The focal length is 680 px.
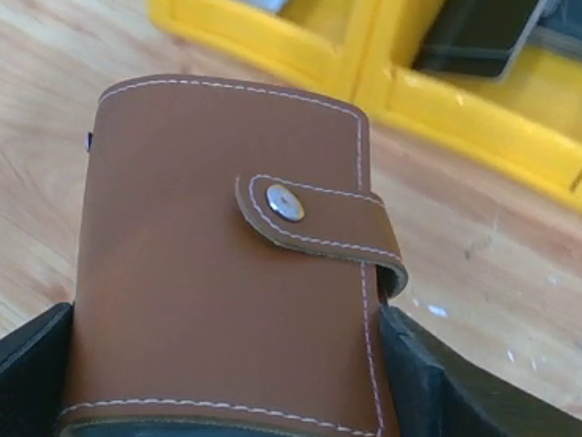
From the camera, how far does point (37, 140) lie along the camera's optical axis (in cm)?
38.4

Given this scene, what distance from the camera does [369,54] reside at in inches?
11.95

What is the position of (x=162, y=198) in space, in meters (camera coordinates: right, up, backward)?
(-0.025, 0.004, -0.131)

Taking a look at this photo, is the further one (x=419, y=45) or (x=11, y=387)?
(x=419, y=45)

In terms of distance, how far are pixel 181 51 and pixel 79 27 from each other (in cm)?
6.7

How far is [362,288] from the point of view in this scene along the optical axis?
136 millimetres

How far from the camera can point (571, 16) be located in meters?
0.321

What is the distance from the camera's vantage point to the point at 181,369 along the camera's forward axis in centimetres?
11.3

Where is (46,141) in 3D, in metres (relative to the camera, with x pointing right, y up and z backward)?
(-0.140, 0.044, -0.383)

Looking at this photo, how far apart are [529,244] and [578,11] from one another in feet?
0.358

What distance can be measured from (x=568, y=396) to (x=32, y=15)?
35.8 centimetres

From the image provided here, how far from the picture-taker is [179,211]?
130 mm

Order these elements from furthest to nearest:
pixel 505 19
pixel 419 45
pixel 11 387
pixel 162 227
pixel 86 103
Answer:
pixel 86 103, pixel 419 45, pixel 505 19, pixel 162 227, pixel 11 387

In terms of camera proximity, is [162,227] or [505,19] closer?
[162,227]

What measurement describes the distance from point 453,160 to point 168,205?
0.235 m

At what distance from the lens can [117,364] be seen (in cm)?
11.5

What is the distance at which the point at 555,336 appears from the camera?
314mm
